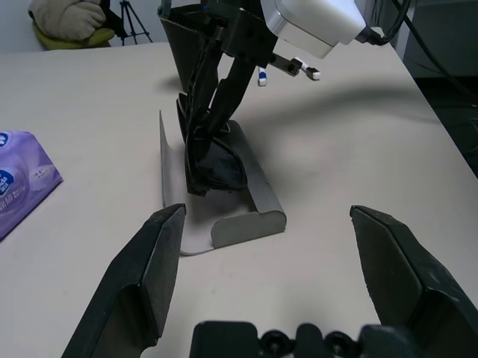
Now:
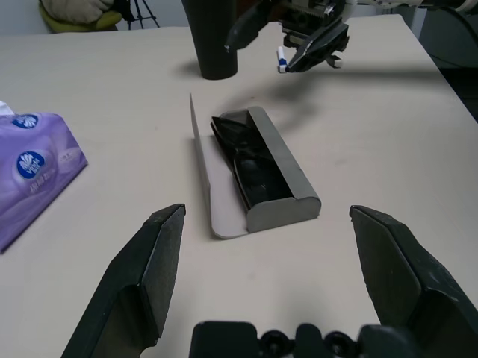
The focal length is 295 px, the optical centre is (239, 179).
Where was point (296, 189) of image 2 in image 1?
[261, 202]
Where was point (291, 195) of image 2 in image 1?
[255, 209]
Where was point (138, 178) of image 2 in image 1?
[111, 194]
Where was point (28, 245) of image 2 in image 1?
out of view
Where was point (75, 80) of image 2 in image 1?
[59, 97]
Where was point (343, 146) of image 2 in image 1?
[315, 159]
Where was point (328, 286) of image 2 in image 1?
[289, 302]
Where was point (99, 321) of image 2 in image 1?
on the gripper
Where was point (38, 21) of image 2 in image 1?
[31, 39]
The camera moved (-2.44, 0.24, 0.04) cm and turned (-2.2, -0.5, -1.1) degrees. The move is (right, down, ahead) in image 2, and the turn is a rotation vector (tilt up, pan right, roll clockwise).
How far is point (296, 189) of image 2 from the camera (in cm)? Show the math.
Same point in image 1: (261, 202)
Lens distortion: small
Corrected for the turn = (261, 202) rotated by (2.2, 0.5, 1.1) degrees = (263, 191)
Disparity in x = 263 - 296 = -33 px
Pixels from centre = 263 - 239 = 24 px
Depth = (focal length * move right - pixels from centre * move ahead) / disparity = (295 * (-2.44) - 24 * 0.04) / (-33) = (-719.8 - 0.96) / (-33) = -720.76 / (-33) = 21.8 cm
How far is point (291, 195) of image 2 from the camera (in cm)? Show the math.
Same point in image 1: (255, 209)
Lens distortion: small
Corrected for the turn = (255, 209) rotated by (2.2, 0.5, 1.1) degrees = (257, 198)
Disparity in x = 257 - 291 = -34 px
Pixels from centre = 257 - 239 = 18 px
Depth = (focal length * move right - pixels from centre * move ahead) / disparity = (295 * (-2.44) - 18 * 0.04) / (-34) = (-719.8 - 0.72) / (-34) = -720.52 / (-34) = 21.2 cm
